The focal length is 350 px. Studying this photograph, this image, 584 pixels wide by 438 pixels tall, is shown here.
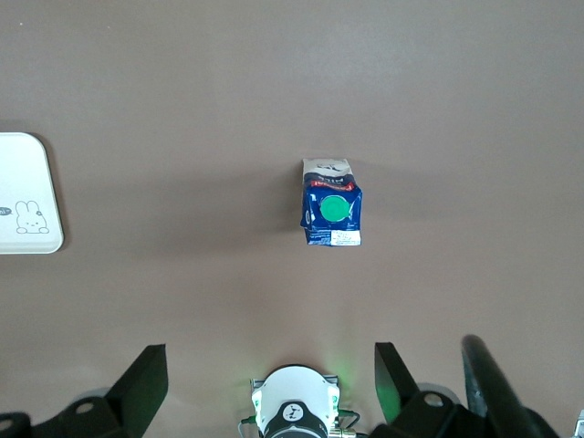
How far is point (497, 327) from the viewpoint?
716 mm

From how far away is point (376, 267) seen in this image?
0.677 meters

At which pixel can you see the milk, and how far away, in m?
(330, 214), 0.429 m

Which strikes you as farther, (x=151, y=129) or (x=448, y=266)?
(x=448, y=266)

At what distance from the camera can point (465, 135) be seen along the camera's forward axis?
60.0 cm

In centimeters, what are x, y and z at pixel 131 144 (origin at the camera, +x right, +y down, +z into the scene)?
(-28.1, -13.1, 60.7)

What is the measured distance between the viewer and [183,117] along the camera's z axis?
0.593 m

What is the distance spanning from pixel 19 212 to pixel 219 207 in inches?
14.39

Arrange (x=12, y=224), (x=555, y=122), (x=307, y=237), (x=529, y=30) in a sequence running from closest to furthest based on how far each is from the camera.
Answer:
(x=307, y=237), (x=529, y=30), (x=555, y=122), (x=12, y=224)

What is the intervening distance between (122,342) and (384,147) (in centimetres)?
65.1

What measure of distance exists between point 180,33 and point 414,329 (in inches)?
27.25

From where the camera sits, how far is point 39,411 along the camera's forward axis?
2.597 feet

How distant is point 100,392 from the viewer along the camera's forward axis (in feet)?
2.514

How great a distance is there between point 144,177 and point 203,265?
19.5 centimetres

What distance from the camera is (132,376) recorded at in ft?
0.399

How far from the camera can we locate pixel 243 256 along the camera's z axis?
2.201 feet

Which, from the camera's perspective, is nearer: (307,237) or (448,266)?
(307,237)

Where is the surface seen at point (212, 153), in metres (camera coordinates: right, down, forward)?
(-0.142, -0.116, 0.612)
